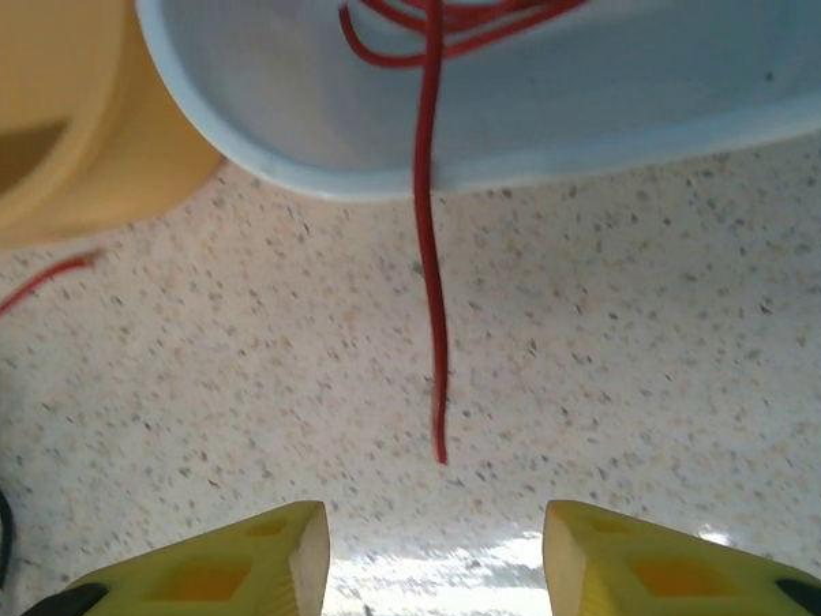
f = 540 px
What is the fingertip distance to the shallow white plastic tray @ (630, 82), in cm?
Answer: 12.9
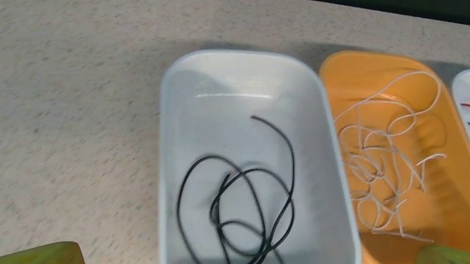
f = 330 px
What is the fingertip distance to the orange tray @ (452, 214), in cm?
Answer: 35.7
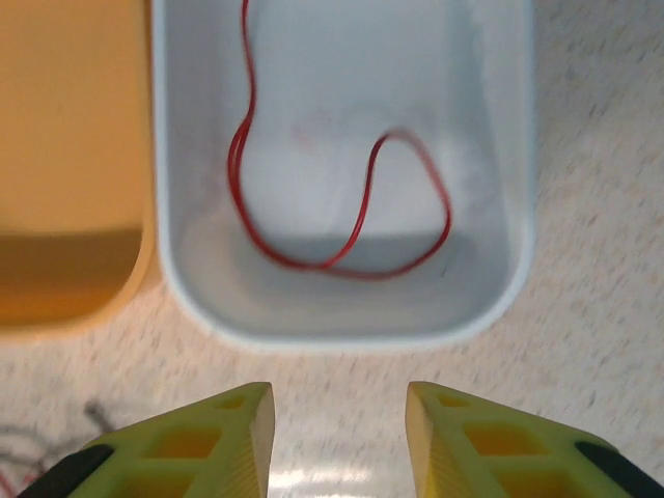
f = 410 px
What is the fingertip distance to the orange bin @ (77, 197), in cm?
Answer: 22.3
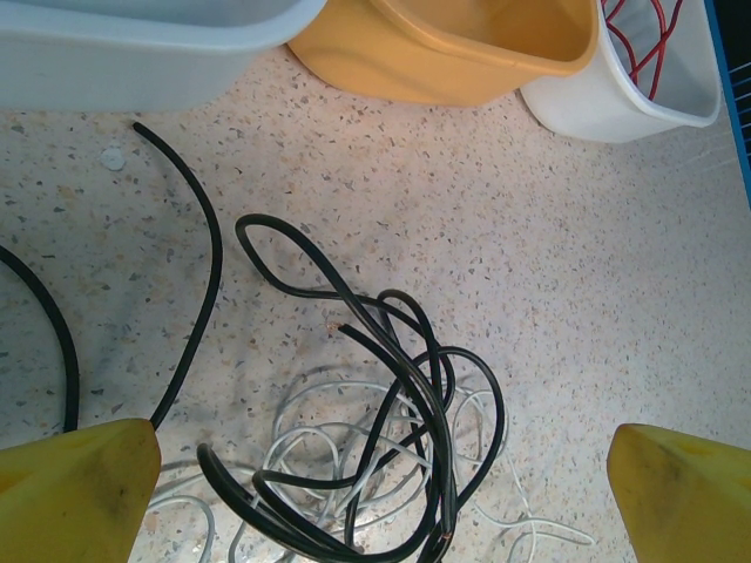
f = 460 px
What is the fingertip distance to the white plastic tub @ (95, 55), in cm?
Answer: 10.7
